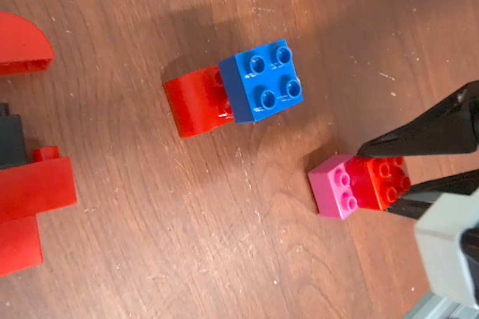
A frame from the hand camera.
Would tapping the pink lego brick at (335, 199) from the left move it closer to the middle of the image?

no

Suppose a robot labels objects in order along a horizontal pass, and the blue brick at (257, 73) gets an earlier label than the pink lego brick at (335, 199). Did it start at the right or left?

left

